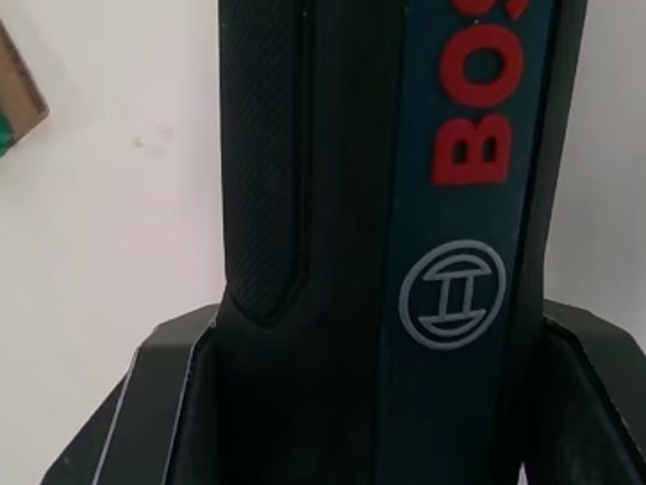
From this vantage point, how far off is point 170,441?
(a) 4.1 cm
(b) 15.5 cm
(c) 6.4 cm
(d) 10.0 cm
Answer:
(c)
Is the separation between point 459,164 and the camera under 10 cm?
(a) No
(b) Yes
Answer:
(b)
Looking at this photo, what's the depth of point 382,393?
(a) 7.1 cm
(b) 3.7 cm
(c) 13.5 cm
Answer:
(a)
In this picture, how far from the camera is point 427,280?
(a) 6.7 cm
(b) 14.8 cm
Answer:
(a)
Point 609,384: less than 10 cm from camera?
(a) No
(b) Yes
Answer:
(b)
